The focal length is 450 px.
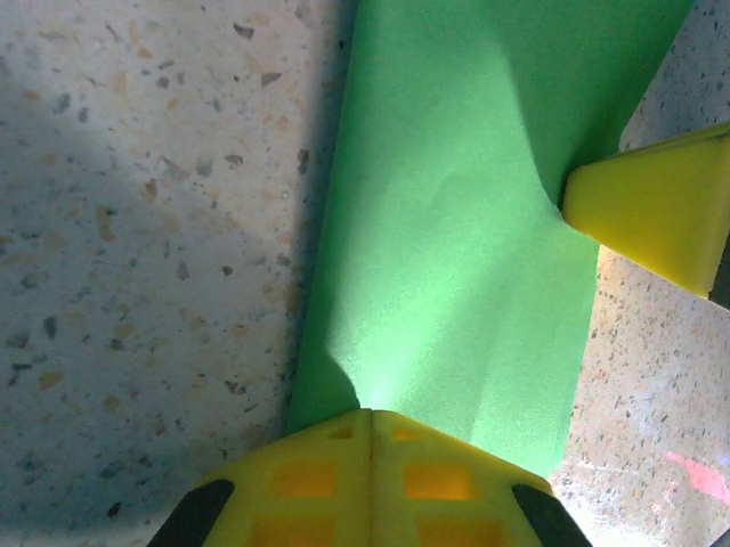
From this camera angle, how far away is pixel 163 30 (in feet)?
0.21

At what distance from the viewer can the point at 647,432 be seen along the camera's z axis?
176mm

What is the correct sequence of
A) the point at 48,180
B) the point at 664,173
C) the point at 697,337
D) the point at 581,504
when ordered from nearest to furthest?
the point at 48,180
the point at 664,173
the point at 581,504
the point at 697,337

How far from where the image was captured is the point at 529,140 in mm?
106

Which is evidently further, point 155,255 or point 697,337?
point 697,337

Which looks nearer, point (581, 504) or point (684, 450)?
point (581, 504)

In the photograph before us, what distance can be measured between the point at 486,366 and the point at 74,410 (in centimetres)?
8.7

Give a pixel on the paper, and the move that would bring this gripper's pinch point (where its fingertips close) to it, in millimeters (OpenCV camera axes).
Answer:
(456, 228), offset (19, -44, 5)

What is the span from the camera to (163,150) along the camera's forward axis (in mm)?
66

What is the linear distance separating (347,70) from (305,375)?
0.06m

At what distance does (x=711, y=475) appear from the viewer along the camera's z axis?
8.93 inches

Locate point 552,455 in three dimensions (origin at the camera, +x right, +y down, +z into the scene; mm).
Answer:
(59, 57, 137)

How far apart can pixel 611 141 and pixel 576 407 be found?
0.08 metres

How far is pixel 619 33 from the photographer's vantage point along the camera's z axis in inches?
4.65

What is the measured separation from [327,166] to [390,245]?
0.02 metres

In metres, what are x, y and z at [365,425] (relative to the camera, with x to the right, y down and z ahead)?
(0.000, 0.028, 0.082)

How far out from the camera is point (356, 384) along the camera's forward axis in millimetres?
90

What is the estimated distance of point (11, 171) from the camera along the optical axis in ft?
0.19
